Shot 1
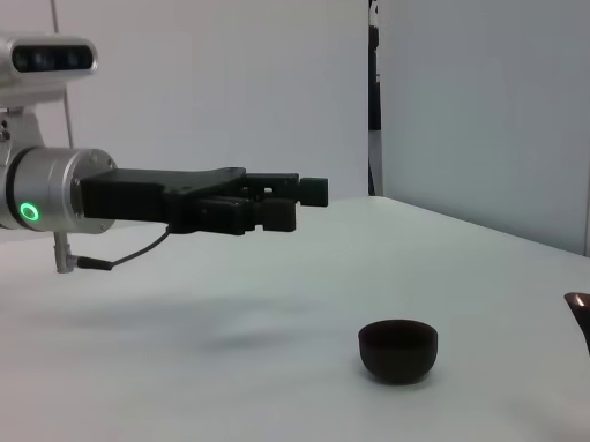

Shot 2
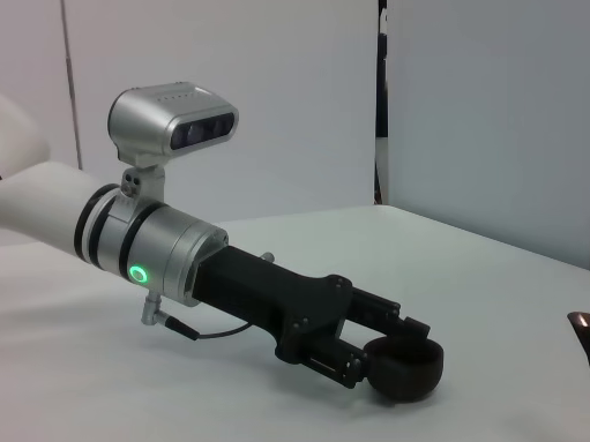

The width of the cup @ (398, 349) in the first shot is five centimetres.
